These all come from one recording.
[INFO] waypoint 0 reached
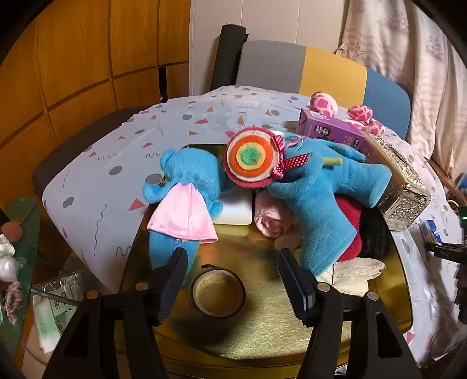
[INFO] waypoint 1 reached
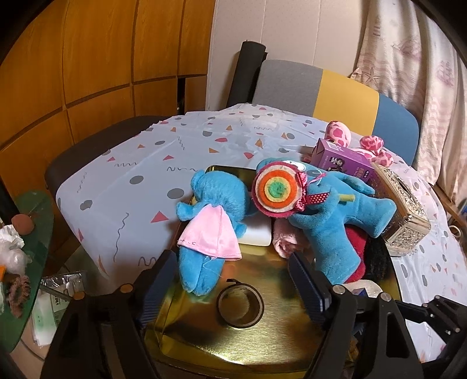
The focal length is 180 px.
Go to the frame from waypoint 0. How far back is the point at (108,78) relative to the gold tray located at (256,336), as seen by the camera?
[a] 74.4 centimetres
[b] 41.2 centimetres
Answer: [b]
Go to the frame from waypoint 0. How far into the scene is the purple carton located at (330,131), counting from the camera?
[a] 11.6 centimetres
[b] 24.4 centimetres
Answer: [b]
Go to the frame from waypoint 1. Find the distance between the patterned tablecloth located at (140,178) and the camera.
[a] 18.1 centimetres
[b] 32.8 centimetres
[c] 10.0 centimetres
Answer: [b]
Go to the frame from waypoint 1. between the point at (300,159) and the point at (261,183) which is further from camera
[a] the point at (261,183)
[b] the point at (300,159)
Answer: [b]
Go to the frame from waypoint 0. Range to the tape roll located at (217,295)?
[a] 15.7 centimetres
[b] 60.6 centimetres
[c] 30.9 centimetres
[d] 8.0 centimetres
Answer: [a]
